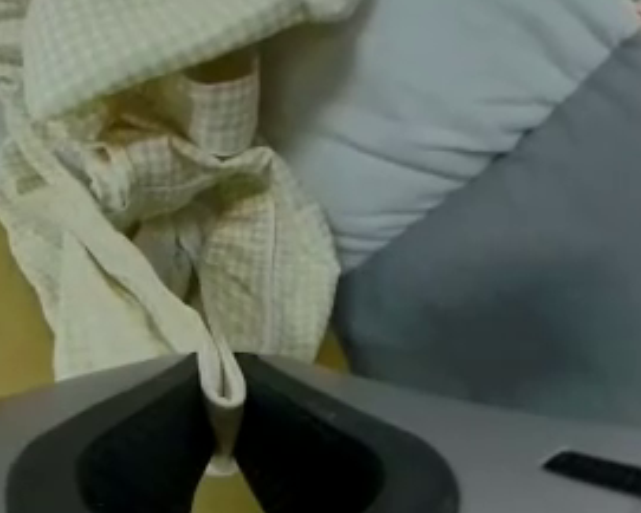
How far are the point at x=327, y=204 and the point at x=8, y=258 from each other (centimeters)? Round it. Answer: 19 centimeters
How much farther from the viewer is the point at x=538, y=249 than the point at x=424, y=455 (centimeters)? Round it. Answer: 13 centimeters
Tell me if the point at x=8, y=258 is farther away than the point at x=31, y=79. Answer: Yep
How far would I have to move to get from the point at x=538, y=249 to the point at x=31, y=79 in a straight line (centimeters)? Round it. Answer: 26 centimeters
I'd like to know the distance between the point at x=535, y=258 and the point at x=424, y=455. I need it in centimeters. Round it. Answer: 16 centimeters
